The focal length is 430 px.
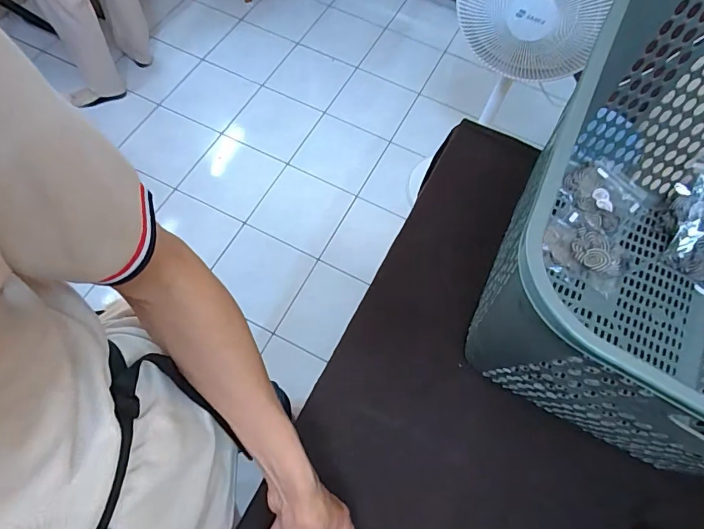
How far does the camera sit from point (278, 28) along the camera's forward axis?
6.715 feet

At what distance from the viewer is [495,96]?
124.0 cm

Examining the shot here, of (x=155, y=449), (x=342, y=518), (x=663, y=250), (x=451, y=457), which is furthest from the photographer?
(x=663, y=250)

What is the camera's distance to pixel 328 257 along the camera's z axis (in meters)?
1.57

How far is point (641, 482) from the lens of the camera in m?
0.56

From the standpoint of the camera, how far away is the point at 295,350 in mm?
1435

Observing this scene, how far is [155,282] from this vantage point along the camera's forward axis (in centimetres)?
35.0

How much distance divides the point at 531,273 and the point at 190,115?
183.8 centimetres

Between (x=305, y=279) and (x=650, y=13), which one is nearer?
(x=650, y=13)

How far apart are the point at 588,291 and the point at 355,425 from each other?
427mm

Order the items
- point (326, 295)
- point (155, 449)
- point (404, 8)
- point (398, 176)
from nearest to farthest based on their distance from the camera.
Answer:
1. point (155, 449)
2. point (326, 295)
3. point (398, 176)
4. point (404, 8)

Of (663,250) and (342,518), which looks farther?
(663,250)

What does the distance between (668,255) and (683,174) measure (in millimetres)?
142

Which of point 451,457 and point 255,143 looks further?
point 255,143

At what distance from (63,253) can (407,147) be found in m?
1.66

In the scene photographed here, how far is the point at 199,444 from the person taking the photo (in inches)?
15.60

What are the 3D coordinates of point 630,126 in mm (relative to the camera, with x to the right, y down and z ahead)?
(462, -228, 720)

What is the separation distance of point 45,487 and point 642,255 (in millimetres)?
833

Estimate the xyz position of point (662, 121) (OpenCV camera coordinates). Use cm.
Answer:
(49.8, -22.9, 69.6)

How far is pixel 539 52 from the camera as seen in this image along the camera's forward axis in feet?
3.24

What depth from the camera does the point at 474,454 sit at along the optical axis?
56.9 centimetres

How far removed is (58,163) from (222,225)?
1.44 meters

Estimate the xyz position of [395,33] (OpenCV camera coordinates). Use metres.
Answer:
(0.209, -1.122, 2.112)
